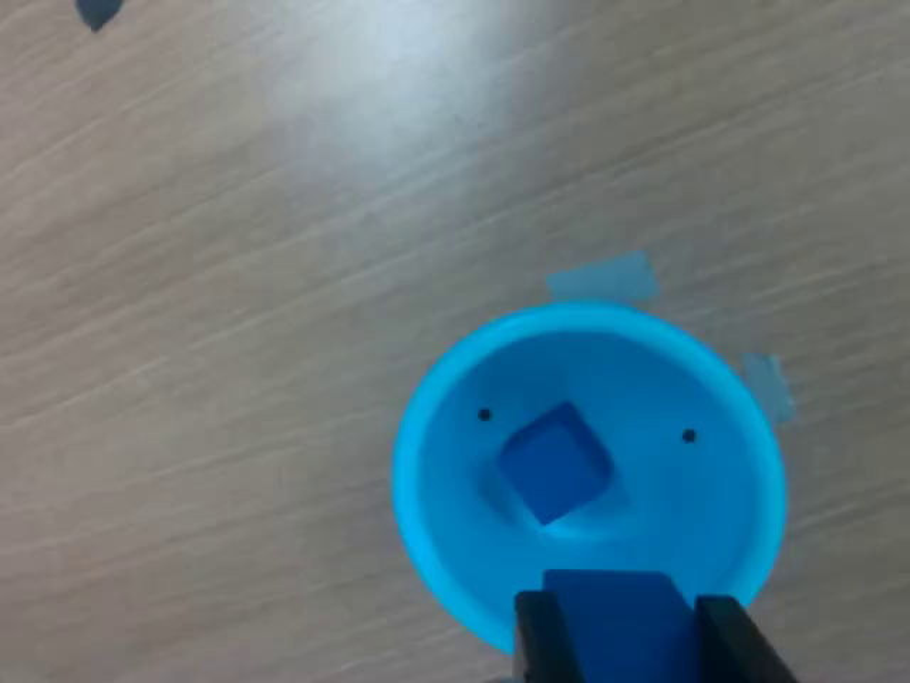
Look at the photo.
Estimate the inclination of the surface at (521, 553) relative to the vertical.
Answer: 0°
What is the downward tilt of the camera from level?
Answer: 75°
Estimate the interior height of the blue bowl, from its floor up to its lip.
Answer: 7 cm
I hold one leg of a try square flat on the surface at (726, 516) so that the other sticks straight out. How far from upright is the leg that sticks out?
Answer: 86°
